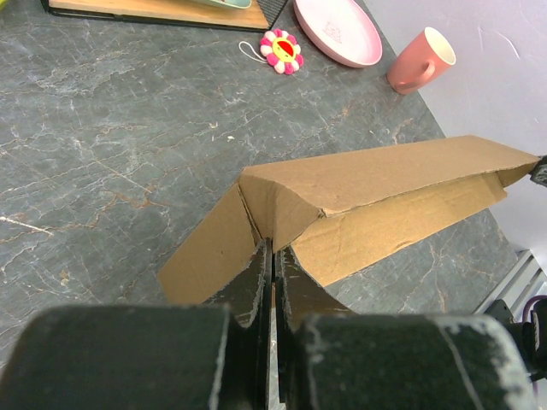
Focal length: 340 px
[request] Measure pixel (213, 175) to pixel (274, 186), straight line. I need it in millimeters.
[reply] 238 mm
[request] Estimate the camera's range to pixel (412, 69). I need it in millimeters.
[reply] 600 mm
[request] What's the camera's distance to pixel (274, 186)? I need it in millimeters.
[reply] 140 mm
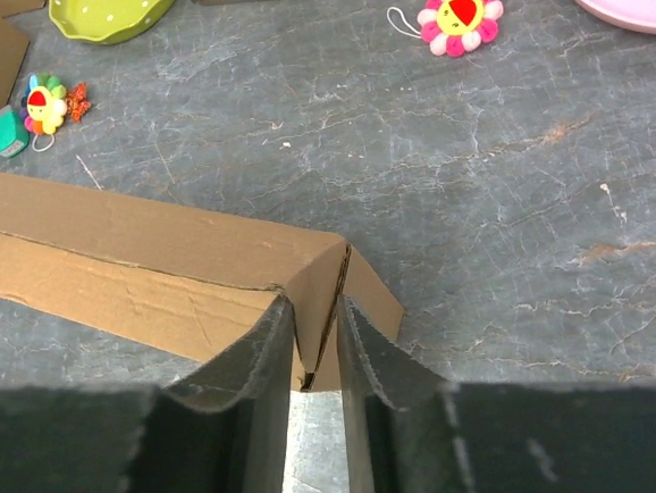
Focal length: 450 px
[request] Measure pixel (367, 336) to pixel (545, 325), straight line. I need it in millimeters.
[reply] 263 mm
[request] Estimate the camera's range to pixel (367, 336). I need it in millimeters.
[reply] 104 mm
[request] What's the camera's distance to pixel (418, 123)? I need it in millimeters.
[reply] 386 mm
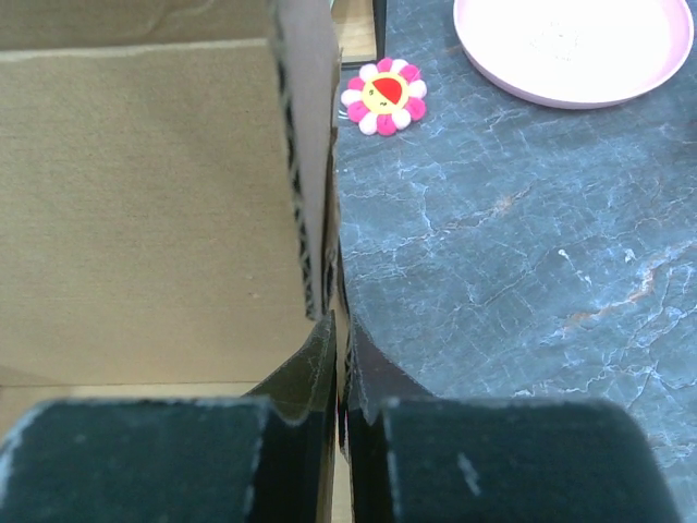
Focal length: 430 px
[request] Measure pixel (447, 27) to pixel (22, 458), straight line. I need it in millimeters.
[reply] 462 mm
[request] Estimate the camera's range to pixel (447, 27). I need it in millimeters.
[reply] 407 mm
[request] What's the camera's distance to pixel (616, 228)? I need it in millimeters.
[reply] 317 mm
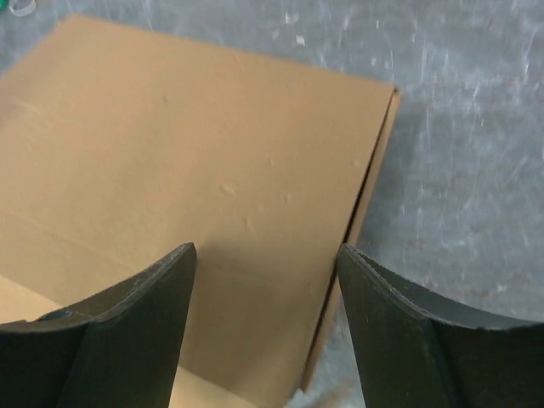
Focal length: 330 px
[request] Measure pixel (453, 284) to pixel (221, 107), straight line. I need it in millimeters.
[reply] 193 mm
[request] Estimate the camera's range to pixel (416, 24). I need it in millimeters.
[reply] 260 mm
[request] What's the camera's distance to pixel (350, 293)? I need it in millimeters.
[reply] 125 mm
